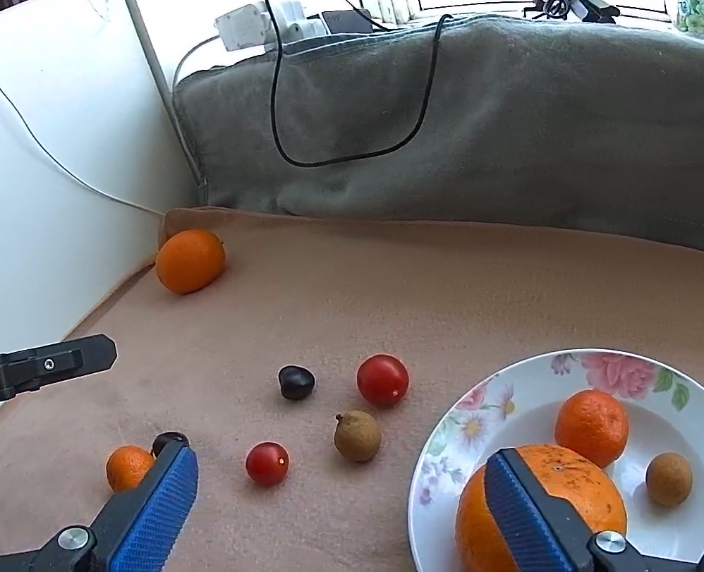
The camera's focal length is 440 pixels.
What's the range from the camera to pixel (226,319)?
about 38.6cm
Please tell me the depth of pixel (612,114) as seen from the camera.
about 26.6cm
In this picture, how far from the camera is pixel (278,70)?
about 38.0cm
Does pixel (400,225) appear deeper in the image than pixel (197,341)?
yep
